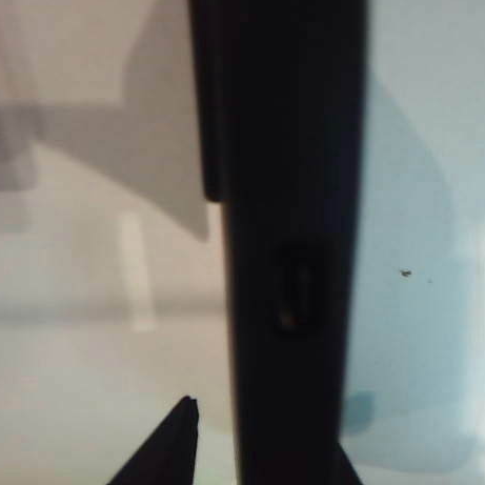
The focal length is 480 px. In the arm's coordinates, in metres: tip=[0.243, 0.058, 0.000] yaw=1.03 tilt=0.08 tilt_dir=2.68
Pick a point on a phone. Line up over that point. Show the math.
Phone: at (280, 189)
Where the gripper would land: (269, 289)
Offset right in the image ≈ 0.003 m
Offset up in the image ≈ 0.031 m
Image right, in the arm's axes = (cos(yaw), sin(yaw)) = (cos(1.03), sin(1.03)) = (0.515, 0.857)
Image up, in the arm's axes = (-sin(yaw), cos(yaw)) = (-0.857, 0.515)
Move = offset right · image right + offset up · image up = 0.003 · (0.515, 0.857) + 0.031 · (-0.857, 0.515) = (-0.025, 0.019) m
Goal = tip + move = (0.243, 0.058) + (-0.025, 0.019) = (0.218, 0.077) m
Length of the move = √((-0.025)² + 0.019²) = 0.031 m
Lined up before the move (within 0.02 m)? 0.031 ≥ 0.02, so no
